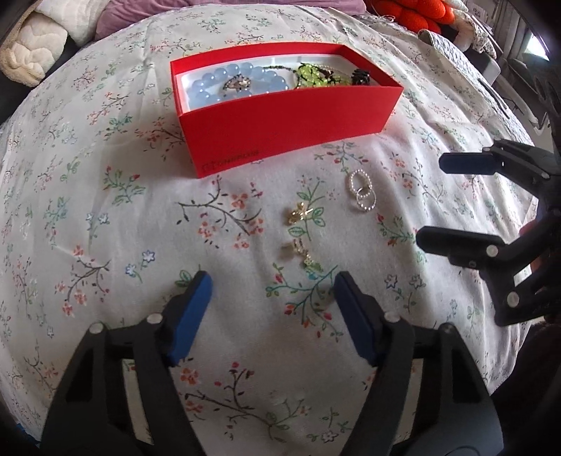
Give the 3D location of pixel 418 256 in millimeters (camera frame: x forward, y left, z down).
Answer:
(124, -103, 25)

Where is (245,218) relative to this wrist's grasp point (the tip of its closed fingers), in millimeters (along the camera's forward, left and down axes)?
(4, 16, -36)

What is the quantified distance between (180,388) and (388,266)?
0.144m

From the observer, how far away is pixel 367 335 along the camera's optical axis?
6.7 cm

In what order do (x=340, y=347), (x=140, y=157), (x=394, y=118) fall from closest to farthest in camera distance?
(x=340, y=347) → (x=140, y=157) → (x=394, y=118)

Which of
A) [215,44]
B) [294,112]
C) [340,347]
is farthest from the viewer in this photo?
[215,44]

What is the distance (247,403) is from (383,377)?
0.249 ft

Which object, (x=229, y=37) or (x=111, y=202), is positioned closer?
(x=111, y=202)

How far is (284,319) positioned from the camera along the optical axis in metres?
0.109

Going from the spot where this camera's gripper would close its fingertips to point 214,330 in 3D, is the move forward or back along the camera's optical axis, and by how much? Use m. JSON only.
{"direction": "back", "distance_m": 0.028}

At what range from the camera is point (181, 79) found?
13.6 centimetres

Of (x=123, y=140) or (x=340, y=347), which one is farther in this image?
(x=123, y=140)

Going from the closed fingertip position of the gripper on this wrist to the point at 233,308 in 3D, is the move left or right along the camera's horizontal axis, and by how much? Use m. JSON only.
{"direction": "left", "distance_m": 0.021}

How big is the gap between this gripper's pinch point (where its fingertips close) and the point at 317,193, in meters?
0.063

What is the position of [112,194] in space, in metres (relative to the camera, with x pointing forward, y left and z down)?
(0.131, 0.121, -0.020)

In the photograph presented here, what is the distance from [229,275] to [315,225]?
0.062 meters

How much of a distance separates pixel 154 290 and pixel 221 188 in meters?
0.079

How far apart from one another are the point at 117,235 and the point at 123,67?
276 mm

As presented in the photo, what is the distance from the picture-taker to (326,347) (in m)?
0.101

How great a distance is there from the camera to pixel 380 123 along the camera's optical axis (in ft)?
0.552

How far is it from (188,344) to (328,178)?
133 millimetres

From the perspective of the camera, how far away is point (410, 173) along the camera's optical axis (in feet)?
0.513

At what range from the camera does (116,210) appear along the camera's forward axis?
0.410 feet

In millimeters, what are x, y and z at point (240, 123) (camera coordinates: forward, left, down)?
(118, 18, -58)

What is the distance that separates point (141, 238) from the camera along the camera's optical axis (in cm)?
12.0

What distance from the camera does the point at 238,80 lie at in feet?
0.464

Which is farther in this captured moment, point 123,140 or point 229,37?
point 229,37
